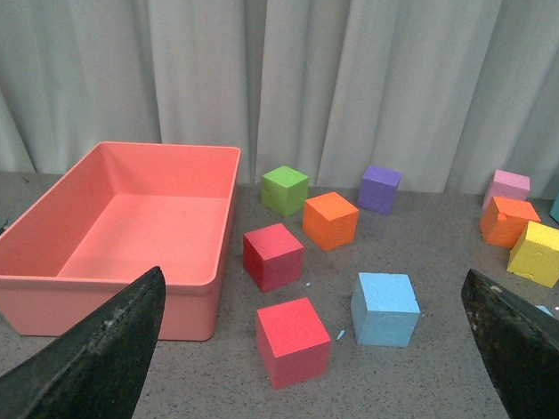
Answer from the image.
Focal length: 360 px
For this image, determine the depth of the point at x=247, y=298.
about 46.9 cm
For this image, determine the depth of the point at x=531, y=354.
about 7.6 cm
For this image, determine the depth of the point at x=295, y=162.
about 71.4 cm
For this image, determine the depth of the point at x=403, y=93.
about 64.4 cm
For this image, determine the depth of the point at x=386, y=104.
about 65.9 cm
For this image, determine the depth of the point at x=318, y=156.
about 71.9 cm
